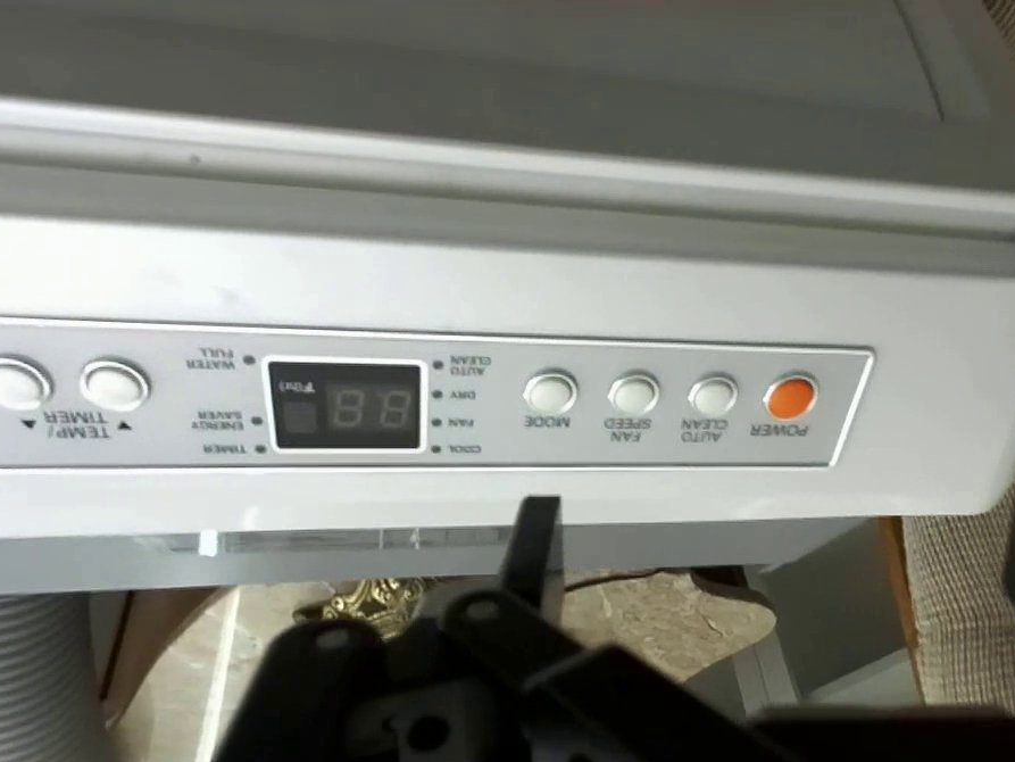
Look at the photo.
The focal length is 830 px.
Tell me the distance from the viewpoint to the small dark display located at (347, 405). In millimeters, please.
Approximately 234 mm.

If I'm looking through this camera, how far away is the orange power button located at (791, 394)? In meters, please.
0.264 m.

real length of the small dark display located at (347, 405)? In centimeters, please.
Probably 3.9 cm.

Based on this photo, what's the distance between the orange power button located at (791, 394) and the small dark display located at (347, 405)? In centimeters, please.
Approximately 13.4 cm.

